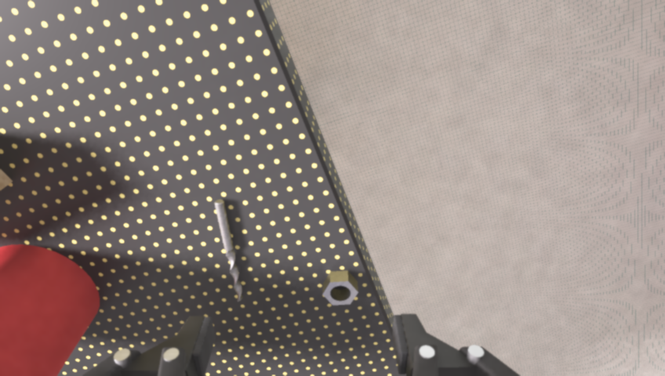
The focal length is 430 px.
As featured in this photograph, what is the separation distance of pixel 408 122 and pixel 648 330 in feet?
3.85

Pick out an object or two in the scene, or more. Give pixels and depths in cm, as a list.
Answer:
- nut (343, 294): 27.7 cm

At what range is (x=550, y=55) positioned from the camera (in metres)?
1.03

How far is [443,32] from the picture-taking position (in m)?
1.00

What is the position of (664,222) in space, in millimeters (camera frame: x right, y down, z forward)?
(974, 102, 1267)

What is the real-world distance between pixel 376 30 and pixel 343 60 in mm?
103

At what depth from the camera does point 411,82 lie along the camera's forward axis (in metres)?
1.06

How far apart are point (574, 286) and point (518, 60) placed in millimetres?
791

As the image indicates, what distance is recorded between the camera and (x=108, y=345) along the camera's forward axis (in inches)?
12.13

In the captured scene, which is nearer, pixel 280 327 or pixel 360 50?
pixel 280 327

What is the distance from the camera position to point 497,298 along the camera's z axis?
4.658 feet

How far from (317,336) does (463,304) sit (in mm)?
1246

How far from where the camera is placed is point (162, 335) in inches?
11.93

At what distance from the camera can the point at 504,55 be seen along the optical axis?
1.03 metres

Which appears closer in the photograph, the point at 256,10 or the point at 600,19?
the point at 256,10

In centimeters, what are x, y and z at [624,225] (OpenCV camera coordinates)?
(86.1, 11.2, 127.3)

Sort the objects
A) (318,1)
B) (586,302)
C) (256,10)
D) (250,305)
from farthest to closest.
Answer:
(586,302), (318,1), (250,305), (256,10)

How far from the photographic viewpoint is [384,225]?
1.27m
